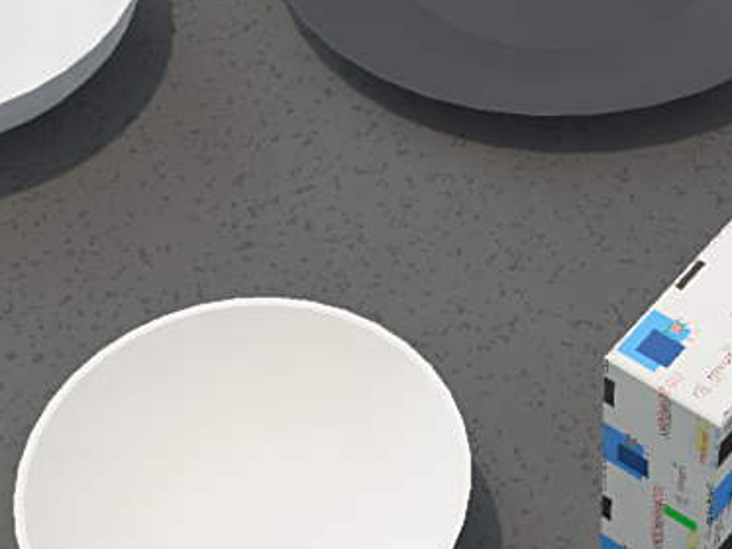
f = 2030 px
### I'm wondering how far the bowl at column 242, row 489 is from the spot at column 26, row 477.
Around 7.6 cm

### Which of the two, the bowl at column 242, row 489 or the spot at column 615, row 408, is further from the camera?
The bowl at column 242, row 489

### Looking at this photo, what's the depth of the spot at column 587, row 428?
Around 71.6 cm

